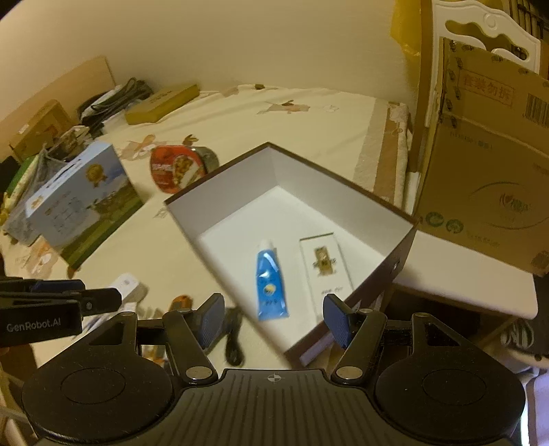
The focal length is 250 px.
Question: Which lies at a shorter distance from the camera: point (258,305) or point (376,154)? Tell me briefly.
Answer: Looks like point (258,305).

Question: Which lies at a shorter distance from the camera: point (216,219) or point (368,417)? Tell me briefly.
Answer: Looks like point (368,417).

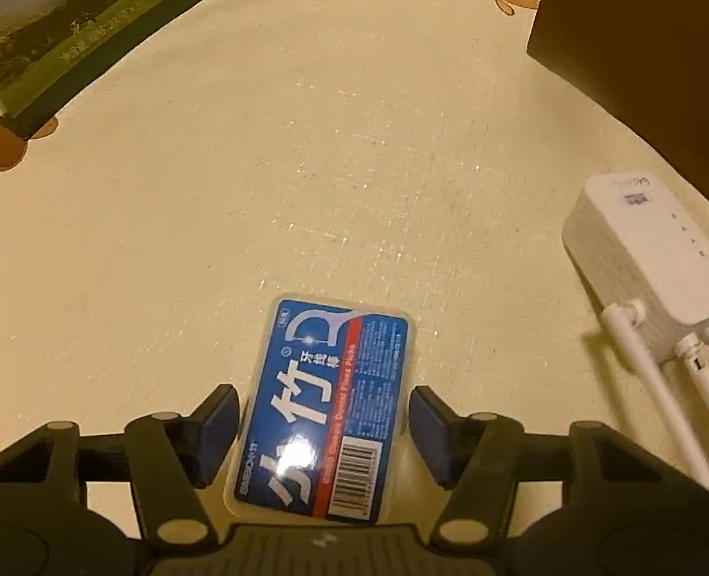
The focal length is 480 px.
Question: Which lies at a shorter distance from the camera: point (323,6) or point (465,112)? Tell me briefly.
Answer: Looks like point (465,112).

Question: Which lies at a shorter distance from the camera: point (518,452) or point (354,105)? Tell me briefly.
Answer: Looks like point (518,452).

